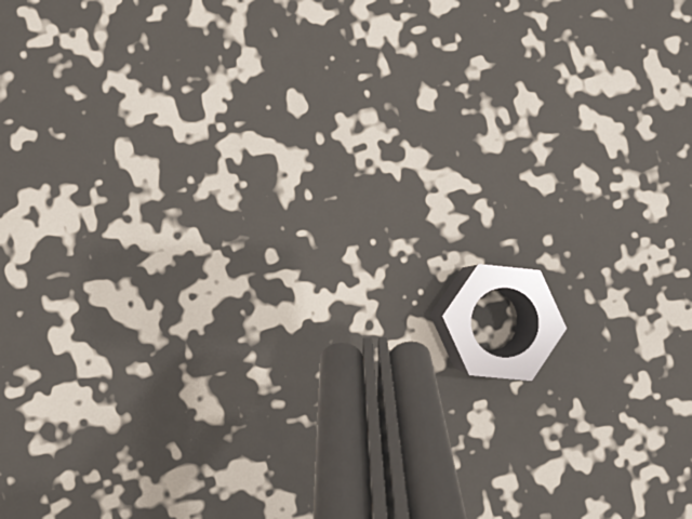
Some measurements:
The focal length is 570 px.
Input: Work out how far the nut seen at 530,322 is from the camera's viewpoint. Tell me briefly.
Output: From the lens, the nut seen at 530,322 is about 17.3 cm away.
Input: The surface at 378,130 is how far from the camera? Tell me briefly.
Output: The surface at 378,130 is at a depth of 18.4 cm.
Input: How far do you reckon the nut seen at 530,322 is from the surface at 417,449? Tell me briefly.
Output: The 3D distance between the nut seen at 530,322 and the surface at 417,449 comes to 9.9 cm.
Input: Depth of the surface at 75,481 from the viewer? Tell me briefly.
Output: The depth of the surface at 75,481 is 17.0 cm.
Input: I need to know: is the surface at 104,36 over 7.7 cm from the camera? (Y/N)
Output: Y.
